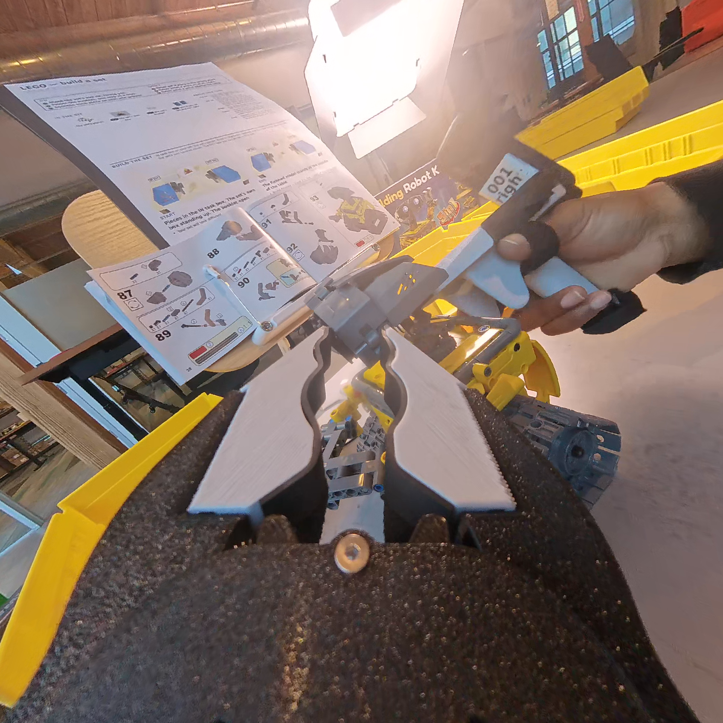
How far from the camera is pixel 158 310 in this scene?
29.2 cm

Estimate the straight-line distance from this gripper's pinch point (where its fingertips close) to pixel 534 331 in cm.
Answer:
29.2

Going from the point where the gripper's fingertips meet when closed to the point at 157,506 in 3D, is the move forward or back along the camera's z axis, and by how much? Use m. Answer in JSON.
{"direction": "back", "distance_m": 0.090}

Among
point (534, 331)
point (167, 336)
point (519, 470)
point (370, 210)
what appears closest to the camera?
point (519, 470)

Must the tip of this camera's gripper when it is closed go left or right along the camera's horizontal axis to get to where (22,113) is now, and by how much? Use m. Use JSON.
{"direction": "left", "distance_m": 0.386}

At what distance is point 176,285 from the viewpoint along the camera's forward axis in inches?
12.11

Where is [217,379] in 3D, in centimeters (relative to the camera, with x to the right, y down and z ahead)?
(-101.8, 12.3, 213.9)

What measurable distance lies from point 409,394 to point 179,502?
64 mm

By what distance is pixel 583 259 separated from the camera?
221 millimetres

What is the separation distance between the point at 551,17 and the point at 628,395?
6.547 m

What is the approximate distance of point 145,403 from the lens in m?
3.450

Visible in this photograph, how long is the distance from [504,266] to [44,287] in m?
4.117

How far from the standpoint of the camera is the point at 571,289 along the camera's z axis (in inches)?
8.31

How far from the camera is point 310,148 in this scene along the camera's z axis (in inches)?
17.55

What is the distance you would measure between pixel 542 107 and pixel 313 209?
576.6cm

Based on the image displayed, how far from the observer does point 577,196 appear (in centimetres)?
24.0

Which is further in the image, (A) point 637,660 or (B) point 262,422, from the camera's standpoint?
(B) point 262,422

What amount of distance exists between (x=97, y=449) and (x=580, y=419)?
2687 millimetres

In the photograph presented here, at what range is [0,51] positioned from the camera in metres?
2.493

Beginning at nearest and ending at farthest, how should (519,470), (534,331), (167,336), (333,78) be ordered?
(519,470) → (167,336) → (534,331) → (333,78)

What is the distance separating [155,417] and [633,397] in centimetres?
425.2

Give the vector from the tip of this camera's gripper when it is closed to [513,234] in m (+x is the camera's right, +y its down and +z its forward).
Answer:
(0.098, -0.067, 0.043)

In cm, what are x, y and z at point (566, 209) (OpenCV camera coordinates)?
(14.1, -10.4, 20.9)

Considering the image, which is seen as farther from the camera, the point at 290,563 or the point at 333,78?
the point at 333,78

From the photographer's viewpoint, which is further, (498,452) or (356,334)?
(356,334)

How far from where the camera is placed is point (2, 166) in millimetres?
2626

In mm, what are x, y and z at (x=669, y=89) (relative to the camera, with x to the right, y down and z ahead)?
(858, -757, 844)
